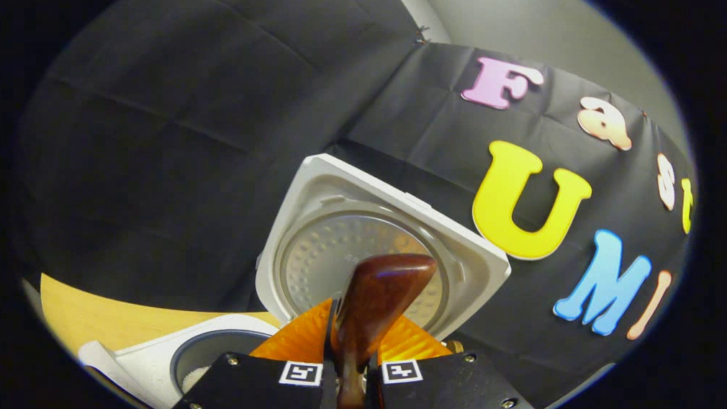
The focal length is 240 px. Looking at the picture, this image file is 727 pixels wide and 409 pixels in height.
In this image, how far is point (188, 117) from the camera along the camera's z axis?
542mm

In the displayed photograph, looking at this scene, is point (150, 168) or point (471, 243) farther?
point (150, 168)

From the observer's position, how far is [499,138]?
1.939 feet

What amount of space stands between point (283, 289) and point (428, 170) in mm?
564

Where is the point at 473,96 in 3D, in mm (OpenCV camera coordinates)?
(404, -433, 682)

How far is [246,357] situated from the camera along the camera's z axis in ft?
0.20

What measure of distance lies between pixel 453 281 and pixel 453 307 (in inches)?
1.21

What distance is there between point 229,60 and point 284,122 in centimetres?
35.0

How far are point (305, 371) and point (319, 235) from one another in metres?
0.15

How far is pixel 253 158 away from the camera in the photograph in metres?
0.74

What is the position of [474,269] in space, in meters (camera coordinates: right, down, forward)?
(0.096, 0.063, 0.177)

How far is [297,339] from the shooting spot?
3.51 inches

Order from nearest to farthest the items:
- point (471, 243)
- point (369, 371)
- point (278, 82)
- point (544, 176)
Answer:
1. point (369, 371)
2. point (471, 243)
3. point (544, 176)
4. point (278, 82)

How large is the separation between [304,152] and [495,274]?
814mm

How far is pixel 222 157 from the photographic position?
2.216 feet

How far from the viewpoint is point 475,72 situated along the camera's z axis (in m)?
0.73

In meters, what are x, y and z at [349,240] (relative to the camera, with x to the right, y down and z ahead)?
(-0.012, 0.035, 0.201)

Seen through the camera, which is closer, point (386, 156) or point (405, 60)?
point (386, 156)

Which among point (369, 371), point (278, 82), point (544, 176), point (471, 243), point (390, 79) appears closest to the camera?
point (369, 371)

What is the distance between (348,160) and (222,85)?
54.4 cm

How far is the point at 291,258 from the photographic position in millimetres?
213

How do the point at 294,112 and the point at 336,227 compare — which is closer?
the point at 336,227

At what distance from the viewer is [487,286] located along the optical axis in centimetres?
16.7
